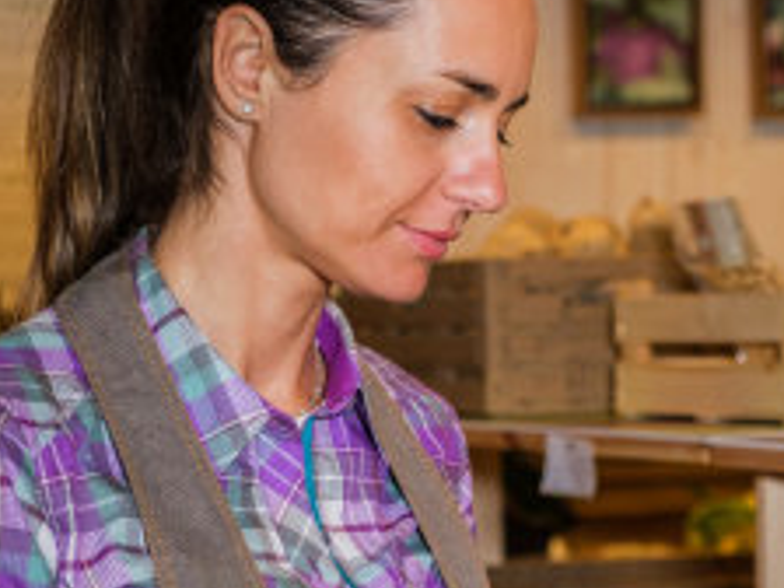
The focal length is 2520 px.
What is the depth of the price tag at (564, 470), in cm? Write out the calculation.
Opposite edges: (568, 434), (568, 499)
Actual span ≈ 8.9 cm
Span in the image = 499 - 434 = 65 px
Depth = focal length × actual span / span in the image = 2520 × 8.9 / 65 = 345.0 cm
